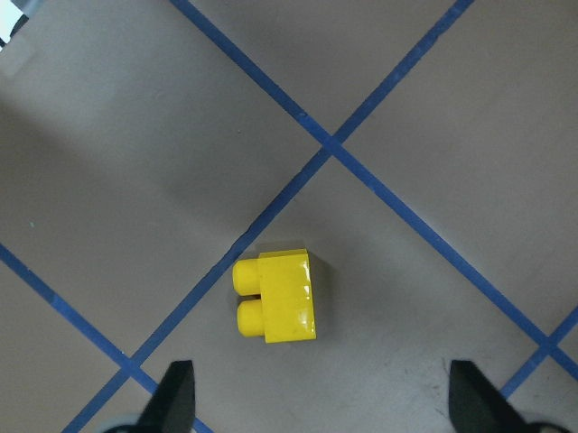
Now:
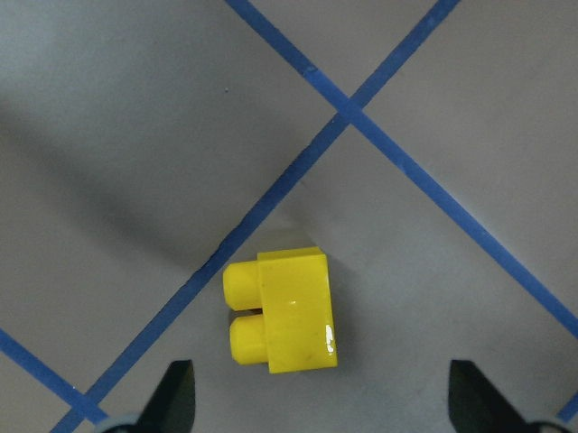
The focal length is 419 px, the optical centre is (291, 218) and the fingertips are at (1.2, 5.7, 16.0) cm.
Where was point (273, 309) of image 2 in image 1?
[269, 296]
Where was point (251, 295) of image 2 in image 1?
[253, 284]
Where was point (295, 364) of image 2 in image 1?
[284, 337]
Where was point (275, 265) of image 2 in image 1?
[271, 262]
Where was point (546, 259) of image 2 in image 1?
[491, 261]
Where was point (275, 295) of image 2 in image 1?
[270, 285]
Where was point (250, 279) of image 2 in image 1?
[252, 272]
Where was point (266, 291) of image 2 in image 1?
[264, 282]
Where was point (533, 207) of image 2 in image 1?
[479, 220]
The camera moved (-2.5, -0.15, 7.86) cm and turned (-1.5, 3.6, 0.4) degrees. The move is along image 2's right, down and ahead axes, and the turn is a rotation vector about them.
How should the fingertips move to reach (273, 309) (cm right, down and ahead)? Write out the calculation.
In image 1: (269, 296)
Lens distortion: small
With the camera's turn undone = (269, 296) rotated by (1.5, -3.6, -0.4) degrees = (243, 285)
Disparity in x = 243 - 273 = -30 px
Pixels from centre = 243 - 291 = -48 px
Depth = (focal length × move right - pixels from centre × move ahead) / disparity = (419 × (-2.5) - (-48) × 7.86) / (-30) = (-1047.5 - (-377.28)) / (-30) = -670.22 / (-30) = 22.3 cm
Right of the camera = (x - centre x) × depth / focal length = (273 - 291) × 22.3 / 419 = -1.0 cm
Down from the camera = (y - centre y) × depth / focal length = (309 - 218) × 22.3 / 419 = 4.8 cm
From the fingertips = (right, down, depth) - fingertips = (-1.0, 4.8, 22.3) - (1.2, 5.7, 16.0) = (-2.2, -0.9, 6.3) cm
Between the fingers? no
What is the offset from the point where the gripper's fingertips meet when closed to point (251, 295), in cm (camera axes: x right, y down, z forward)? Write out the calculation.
In image 1: (253, 284)
Lens distortion: small
With the camera's turn undone = (253, 284) rotated by (1.5, -3.6, -0.4) degrees = (227, 274)
Disparity in x = 227 - 251 = -24 px
Pixels from centre = 227 - 291 = -64 px
Depth = (focal length × move right - pixels from centre × move ahead) / disparity = (419 × (-2.5) - (-64) × 7.86) / (-24) = (-1047.5 - (-503.04)) / (-24) = -544.46 / (-24) = 22.7 cm
Right of the camera = (x - centre x) × depth / focal length = (251 - 291) × 22.7 / 419 = -2.2 cm
Down from the camera = (y - centre y) × depth / focal length = (295 - 218) × 22.7 / 419 = 4.2 cm
From the fingertips = (right, down, depth) - fingertips = (-2.2, 4.2, 22.7) - (1.2, 5.7, 16.0) = (-3.4, -1.5, 6.7) cm
Between the fingers? no
